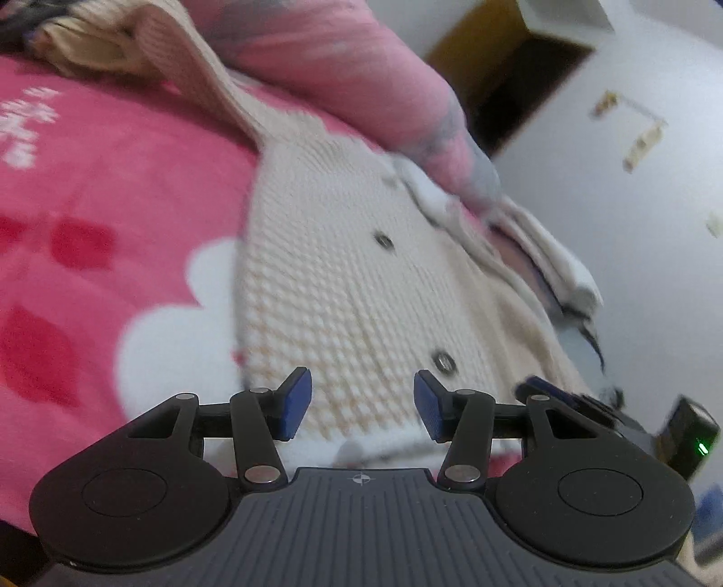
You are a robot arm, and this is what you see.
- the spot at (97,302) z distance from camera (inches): 5.3
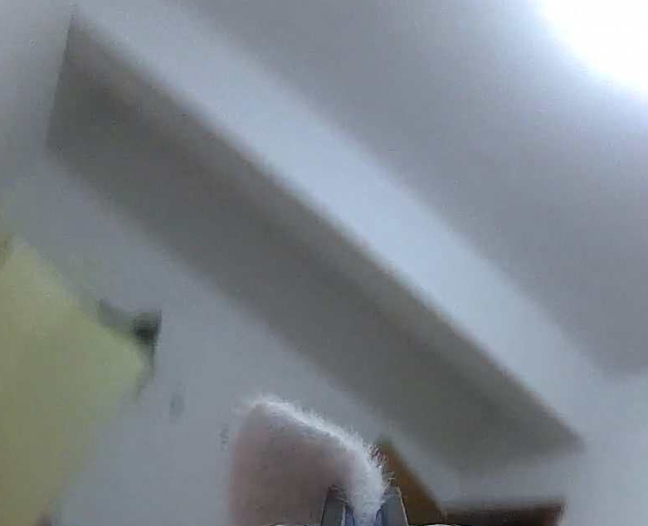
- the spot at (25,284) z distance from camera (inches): 85.6
